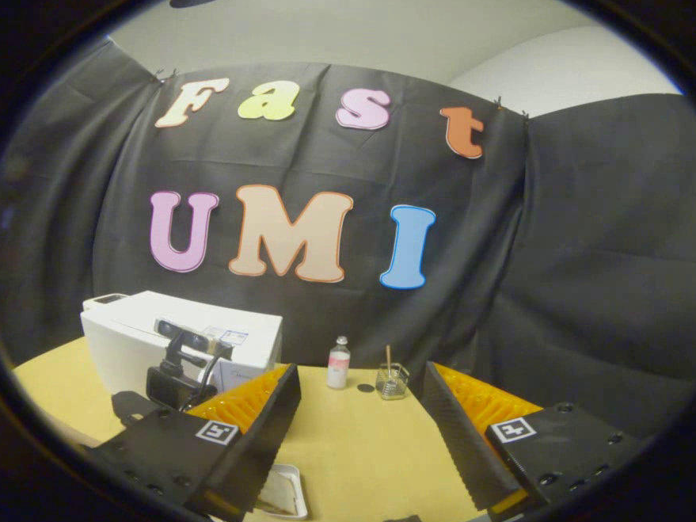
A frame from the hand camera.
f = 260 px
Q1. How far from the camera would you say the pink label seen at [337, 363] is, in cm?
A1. Roughly 68.5 cm.

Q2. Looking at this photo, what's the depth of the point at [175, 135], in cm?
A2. Roughly 73.7 cm.

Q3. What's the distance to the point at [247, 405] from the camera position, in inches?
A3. Roughly 3.7 in.

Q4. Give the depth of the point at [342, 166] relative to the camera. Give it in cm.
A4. Roughly 81.2 cm.

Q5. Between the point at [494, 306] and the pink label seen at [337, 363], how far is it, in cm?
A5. Roughly 62.3 cm.

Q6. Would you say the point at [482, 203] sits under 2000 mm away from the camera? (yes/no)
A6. Yes.

